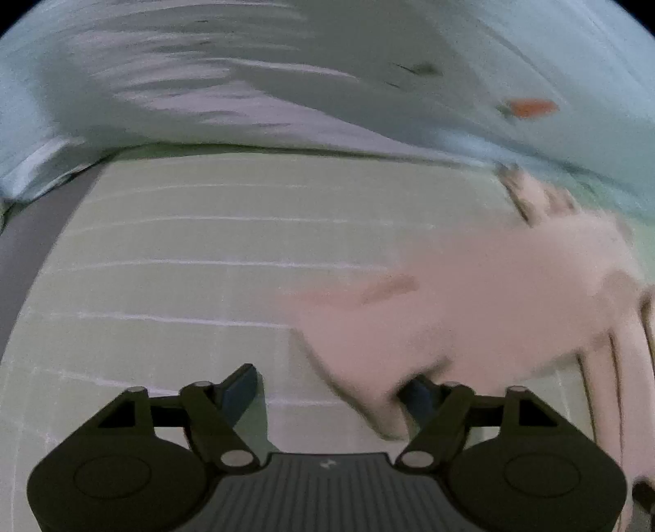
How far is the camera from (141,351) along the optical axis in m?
0.160

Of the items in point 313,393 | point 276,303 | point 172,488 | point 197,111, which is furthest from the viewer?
point 197,111

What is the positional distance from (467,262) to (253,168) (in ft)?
0.693

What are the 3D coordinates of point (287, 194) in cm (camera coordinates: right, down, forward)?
(-3.6, -7.9, 25.2)

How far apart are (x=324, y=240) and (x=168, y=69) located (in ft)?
0.793

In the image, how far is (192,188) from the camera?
255 millimetres

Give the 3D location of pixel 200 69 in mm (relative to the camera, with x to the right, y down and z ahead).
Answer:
(-127, -215, 226)

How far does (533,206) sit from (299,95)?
10.45 inches

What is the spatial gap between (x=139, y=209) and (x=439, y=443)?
0.287 meters

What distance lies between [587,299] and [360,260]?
19.3 centimetres

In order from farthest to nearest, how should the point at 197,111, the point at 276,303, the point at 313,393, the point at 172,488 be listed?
1. the point at 197,111
2. the point at 276,303
3. the point at 313,393
4. the point at 172,488

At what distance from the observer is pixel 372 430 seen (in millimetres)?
144

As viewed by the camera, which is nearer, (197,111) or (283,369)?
(283,369)

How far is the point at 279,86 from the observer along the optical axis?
0.836ft

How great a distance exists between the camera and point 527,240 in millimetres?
225

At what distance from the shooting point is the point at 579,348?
0.544ft

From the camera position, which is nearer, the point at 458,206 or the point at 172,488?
the point at 172,488

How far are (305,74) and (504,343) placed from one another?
11.29 inches

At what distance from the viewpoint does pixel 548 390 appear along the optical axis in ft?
0.508

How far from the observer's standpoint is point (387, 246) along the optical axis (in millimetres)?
220

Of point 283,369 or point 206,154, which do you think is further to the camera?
point 206,154

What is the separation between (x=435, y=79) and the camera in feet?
0.778

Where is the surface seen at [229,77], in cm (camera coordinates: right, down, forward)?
(-10.0, -20.8, 24.0)
